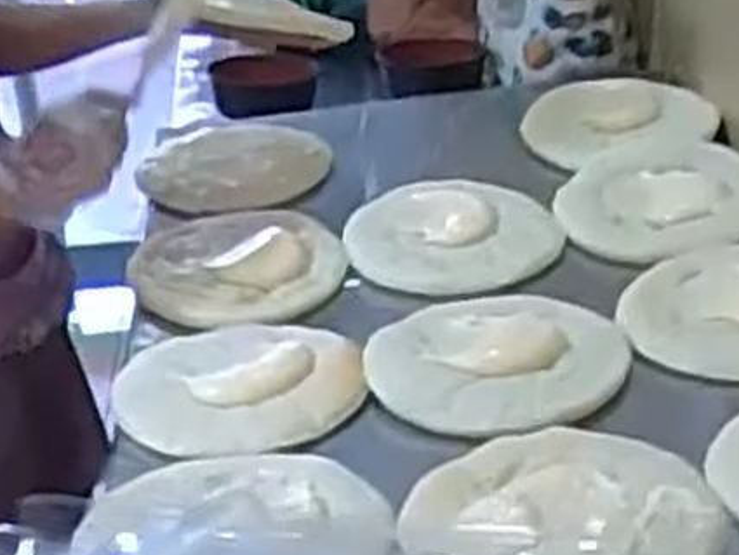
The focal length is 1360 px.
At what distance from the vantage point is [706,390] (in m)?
1.034

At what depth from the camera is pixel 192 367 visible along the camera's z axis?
112.4 centimetres

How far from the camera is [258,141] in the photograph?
4.852ft

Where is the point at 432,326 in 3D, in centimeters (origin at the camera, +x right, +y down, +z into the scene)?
(5.3, 4.1, 115.6)

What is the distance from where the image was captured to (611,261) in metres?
1.256

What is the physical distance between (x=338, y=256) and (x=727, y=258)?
35.2 centimetres

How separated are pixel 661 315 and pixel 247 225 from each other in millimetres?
421

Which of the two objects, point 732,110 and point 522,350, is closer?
point 522,350

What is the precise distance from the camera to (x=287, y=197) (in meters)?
1.431

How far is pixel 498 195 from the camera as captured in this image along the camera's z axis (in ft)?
4.502

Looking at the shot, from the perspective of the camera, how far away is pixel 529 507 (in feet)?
2.893

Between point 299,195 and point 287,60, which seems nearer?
point 299,195

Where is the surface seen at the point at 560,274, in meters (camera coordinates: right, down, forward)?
(0.176, -0.003, 1.246)

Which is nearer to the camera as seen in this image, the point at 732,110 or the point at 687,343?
the point at 687,343

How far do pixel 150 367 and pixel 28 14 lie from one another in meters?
0.477

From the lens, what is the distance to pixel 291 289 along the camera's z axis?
4.000ft

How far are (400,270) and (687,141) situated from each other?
1.188ft

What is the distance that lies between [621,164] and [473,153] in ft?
0.530

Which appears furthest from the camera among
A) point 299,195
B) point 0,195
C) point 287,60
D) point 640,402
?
point 287,60

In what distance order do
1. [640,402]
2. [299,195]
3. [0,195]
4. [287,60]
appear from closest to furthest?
[640,402] → [0,195] → [299,195] → [287,60]

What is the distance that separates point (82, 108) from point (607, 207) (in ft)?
1.703

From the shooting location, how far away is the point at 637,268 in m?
1.232

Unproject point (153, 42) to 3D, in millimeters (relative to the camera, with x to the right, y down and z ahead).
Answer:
(-213, -233, 1345)
